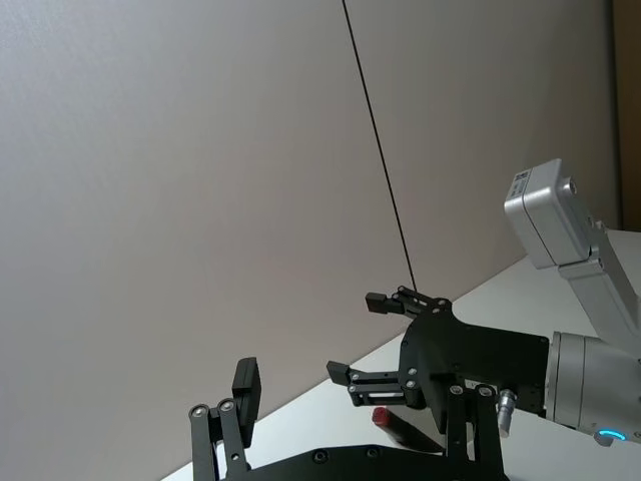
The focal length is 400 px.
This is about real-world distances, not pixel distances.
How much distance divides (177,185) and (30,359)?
23.3 centimetres

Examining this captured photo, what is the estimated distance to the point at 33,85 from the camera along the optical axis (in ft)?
1.249

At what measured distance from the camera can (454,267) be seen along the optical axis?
66.7 cm

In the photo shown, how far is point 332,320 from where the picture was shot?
571mm

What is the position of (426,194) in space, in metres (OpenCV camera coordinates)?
(0.163, -0.062, 0.618)

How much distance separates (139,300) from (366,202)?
0.322m

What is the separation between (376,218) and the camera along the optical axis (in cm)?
58.3

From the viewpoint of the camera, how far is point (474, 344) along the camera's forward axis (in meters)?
0.276

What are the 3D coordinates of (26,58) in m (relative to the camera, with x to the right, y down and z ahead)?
(-0.284, -0.169, 0.376)

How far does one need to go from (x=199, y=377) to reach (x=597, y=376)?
0.419m

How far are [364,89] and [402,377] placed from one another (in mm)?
407

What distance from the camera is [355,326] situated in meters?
0.591

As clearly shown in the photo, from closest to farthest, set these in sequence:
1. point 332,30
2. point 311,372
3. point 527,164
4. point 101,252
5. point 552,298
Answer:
1. point 101,252
2. point 332,30
3. point 311,372
4. point 552,298
5. point 527,164

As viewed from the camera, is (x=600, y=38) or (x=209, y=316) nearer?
(x=209, y=316)

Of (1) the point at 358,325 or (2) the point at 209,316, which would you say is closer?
(2) the point at 209,316

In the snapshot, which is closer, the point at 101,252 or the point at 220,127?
the point at 101,252

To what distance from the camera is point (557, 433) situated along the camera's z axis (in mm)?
400

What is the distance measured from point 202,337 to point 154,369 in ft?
0.210

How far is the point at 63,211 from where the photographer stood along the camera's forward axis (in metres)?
0.404

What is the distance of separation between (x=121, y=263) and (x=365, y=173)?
1.094 feet

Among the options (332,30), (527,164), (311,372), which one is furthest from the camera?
(527,164)

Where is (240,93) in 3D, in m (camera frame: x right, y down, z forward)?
(-0.098, -0.169, 0.474)

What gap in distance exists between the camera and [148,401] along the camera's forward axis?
46.2cm
